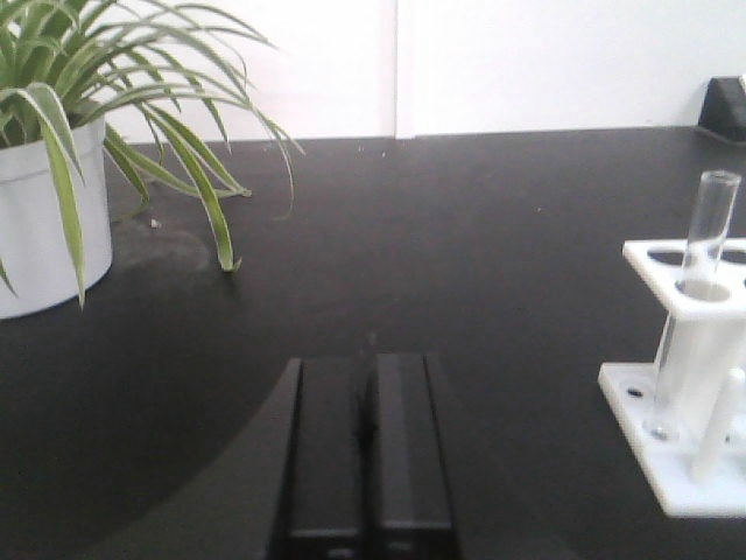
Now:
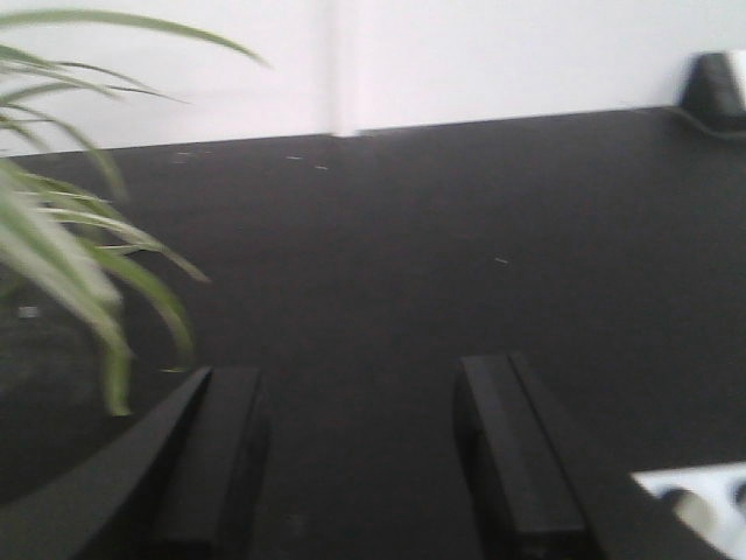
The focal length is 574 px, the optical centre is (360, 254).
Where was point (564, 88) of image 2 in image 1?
[595, 105]
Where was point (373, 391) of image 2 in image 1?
[429, 272]
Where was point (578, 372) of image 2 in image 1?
[600, 269]
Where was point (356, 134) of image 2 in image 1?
[413, 137]
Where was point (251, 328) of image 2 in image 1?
[330, 238]
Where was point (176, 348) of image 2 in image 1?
[272, 245]
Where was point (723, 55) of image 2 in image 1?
[739, 79]
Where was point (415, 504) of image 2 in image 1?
[463, 328]
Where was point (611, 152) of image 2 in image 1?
[636, 152]
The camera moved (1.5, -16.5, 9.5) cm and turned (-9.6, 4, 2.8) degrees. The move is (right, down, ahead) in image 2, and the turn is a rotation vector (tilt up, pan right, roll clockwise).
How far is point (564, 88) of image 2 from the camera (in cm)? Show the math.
Match in image 1: (595, 105)
Lens distortion: small
With the camera's turn undone = (595, 105) rotated by (9.6, -4, -2.8) degrees = (552, -9)
Disparity in y = -9 - 88 = -97 px
Pixels from centre = -9 - 254 = -263 px
Depth = (focal length * move down - pixels from centre * move ahead) / disparity = (574 * (-16.5) - (-263) * 9.5) / (-97) = (-9471 - (-2498.5)) / (-97) = -6972.5 / (-97) = 71.9 cm
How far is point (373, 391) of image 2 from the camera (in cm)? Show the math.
Match in image 1: (429, 272)
Lens distortion: small
With the camera's turn undone = (429, 272) rotated by (9.6, -4, -2.8) degrees = (387, 173)
Disparity in y = 173 - 391 = -218 px
Pixels from centre = 173 - 254 = -81 px
Depth = (focal length * move down - pixels from centre * move ahead) / disparity = (574 * (-16.5) - (-81) * 9.5) / (-218) = (-9471 - (-769.5)) / (-218) = -8701.5 / (-218) = 39.9 cm
